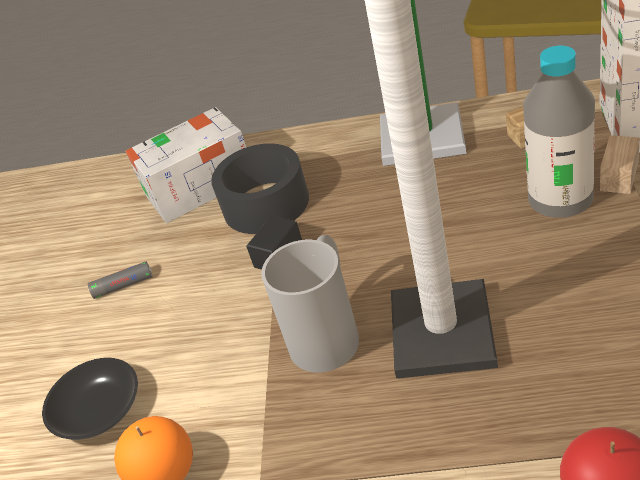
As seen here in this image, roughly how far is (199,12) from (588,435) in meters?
2.869

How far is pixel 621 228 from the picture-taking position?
0.777 m

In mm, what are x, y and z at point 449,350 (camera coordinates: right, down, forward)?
(110, 94, 693)

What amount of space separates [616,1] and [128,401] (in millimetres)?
590

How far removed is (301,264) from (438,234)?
0.140 meters

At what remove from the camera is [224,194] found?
86.8cm

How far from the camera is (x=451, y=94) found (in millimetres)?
2382

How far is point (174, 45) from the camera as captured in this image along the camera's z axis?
2997 mm

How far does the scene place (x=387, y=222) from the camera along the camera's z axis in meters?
0.854

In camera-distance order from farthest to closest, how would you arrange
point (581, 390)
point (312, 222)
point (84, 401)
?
point (312, 222), point (84, 401), point (581, 390)

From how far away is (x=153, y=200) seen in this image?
934 mm

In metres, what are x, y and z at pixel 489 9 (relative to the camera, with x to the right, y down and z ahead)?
(0.366, -0.498, 1.764)

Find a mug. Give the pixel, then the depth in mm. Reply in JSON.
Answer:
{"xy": [315, 310], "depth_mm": 672}

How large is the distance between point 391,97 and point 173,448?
31.9cm

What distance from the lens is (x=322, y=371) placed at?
28.45 inches

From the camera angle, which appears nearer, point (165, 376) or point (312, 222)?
point (165, 376)

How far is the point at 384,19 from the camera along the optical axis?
1.682ft

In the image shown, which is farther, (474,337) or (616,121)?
(616,121)
